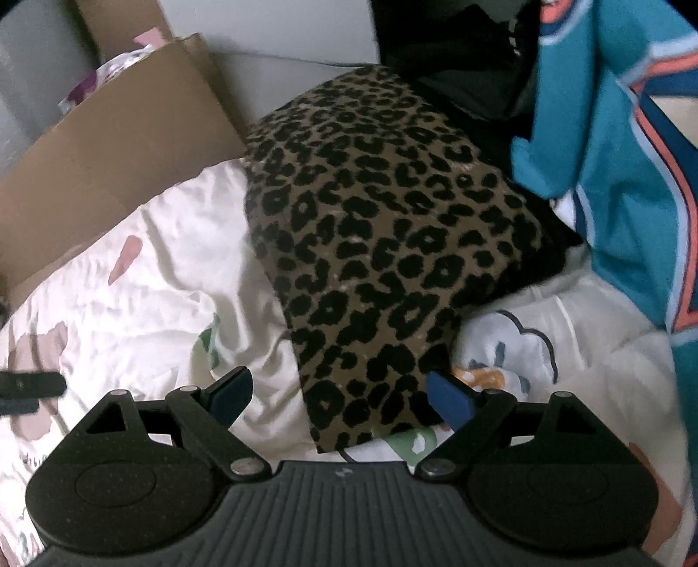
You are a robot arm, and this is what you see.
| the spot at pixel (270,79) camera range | 32.4 cm |
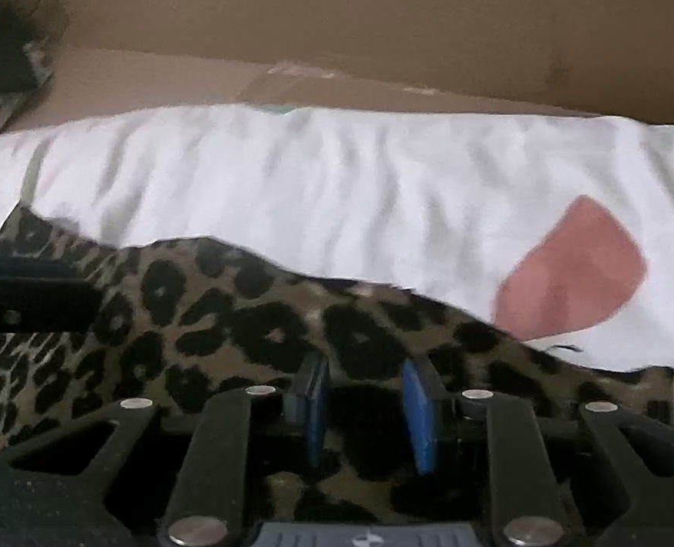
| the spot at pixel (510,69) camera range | 29.1 cm |
